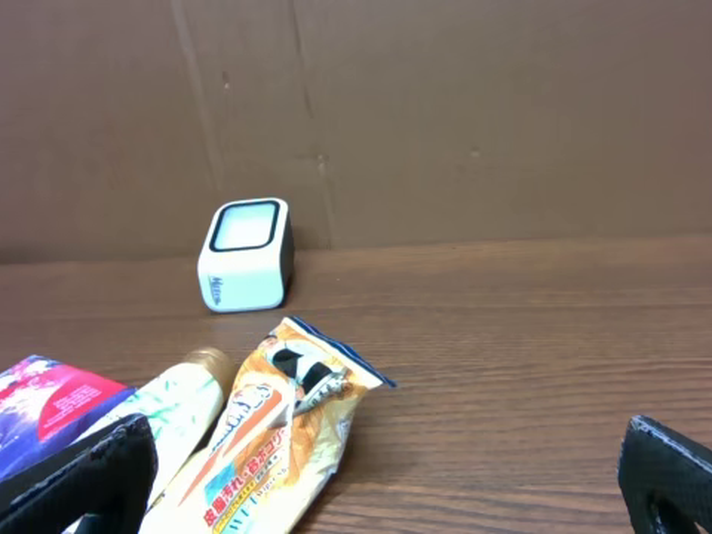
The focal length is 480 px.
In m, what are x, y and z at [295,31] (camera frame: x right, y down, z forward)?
(-0.068, -0.269, 0.553)

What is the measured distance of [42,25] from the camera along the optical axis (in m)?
0.606

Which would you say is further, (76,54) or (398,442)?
(76,54)

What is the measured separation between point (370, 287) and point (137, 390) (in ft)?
0.886

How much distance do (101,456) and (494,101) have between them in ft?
1.808

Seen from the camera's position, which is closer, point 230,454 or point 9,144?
point 230,454

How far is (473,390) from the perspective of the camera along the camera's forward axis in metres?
0.371

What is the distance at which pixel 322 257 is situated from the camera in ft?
2.110

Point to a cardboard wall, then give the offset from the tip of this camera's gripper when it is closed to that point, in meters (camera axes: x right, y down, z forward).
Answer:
(508, 119), offset (0.172, -0.206, 0.455)

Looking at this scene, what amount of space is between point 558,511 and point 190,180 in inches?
22.71

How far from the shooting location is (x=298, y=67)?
570mm

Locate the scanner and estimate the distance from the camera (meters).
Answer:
(244, 252), 0.522 meters

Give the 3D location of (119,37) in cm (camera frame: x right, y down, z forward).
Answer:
(-28.5, -27.7, 59.4)

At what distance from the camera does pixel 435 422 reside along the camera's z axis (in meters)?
0.348

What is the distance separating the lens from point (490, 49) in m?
0.521

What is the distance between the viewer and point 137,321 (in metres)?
0.551

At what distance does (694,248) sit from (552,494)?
0.401 meters

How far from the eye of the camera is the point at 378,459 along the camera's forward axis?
1.070 ft

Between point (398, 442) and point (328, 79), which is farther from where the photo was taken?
point (328, 79)
